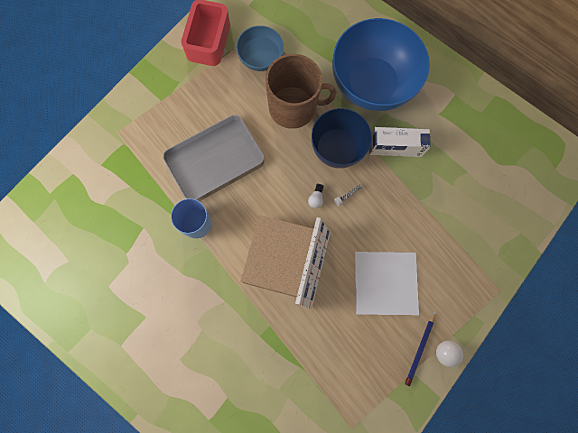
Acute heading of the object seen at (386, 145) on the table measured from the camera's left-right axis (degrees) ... 2
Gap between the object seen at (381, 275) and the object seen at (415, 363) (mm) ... 18
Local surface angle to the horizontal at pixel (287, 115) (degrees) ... 88
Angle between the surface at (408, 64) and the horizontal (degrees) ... 47
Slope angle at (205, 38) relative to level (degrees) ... 0
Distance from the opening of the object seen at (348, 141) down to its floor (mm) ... 52
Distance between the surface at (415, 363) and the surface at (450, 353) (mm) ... 57
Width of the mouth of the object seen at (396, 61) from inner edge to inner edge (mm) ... 162
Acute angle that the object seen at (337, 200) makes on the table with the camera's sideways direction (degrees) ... 36
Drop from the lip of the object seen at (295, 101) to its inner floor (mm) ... 95
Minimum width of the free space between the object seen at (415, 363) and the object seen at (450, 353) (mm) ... 18
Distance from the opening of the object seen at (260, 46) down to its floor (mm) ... 22
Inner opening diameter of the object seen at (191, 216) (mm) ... 53
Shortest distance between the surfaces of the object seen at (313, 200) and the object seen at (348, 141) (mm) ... 34
